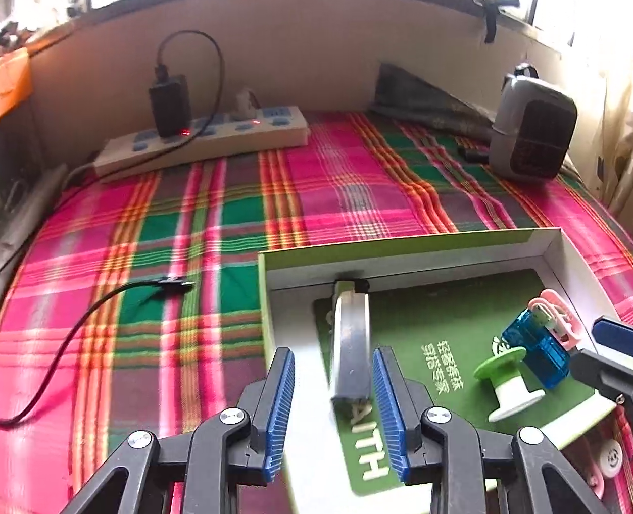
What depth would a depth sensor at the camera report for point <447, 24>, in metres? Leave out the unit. 0.340
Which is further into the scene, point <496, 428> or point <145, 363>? point <145, 363>
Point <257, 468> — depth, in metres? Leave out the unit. 0.062
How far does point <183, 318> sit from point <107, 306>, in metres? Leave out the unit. 0.066
